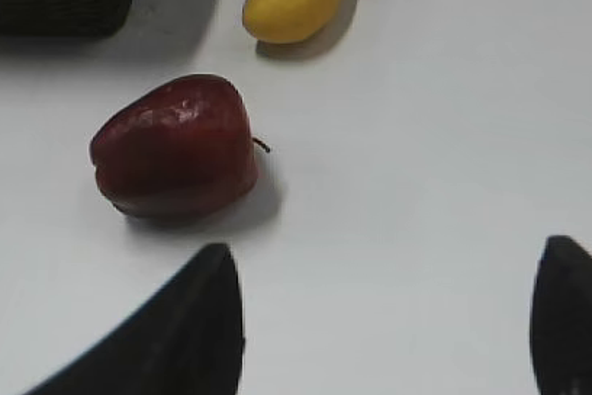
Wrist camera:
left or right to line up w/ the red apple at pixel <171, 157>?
left

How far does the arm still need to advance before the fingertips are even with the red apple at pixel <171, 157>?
about 0.209m

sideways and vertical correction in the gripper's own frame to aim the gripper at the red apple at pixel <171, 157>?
left 0.100m; down 0.068m

